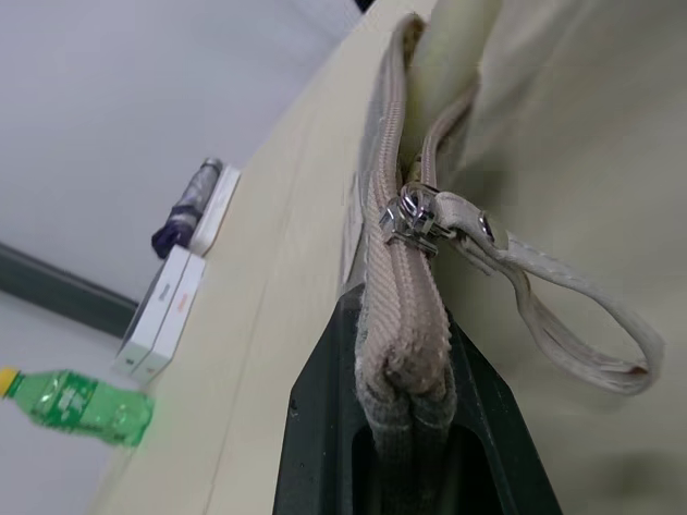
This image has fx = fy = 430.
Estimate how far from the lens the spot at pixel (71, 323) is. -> 0.811m.
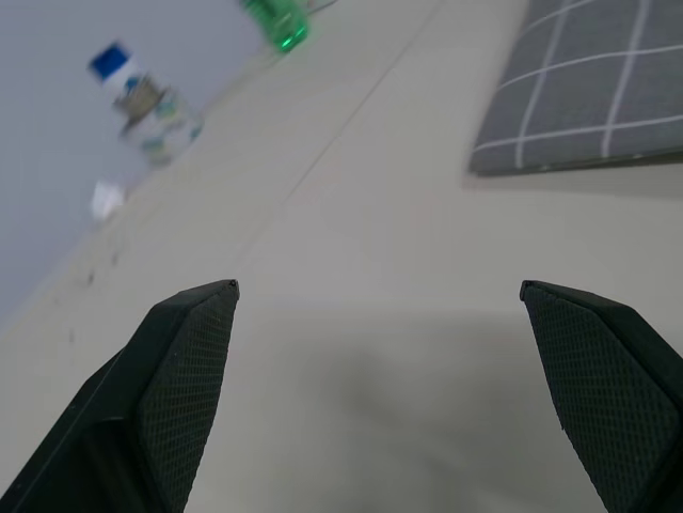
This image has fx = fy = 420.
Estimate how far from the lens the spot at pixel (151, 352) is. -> 0.064m.
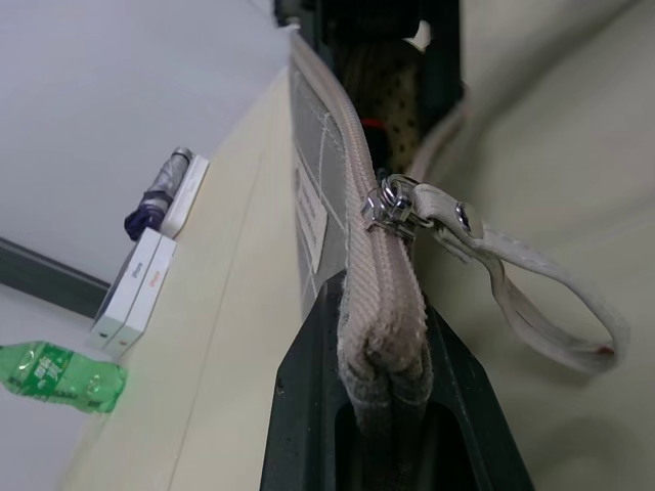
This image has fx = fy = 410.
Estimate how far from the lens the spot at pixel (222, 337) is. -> 0.302m.
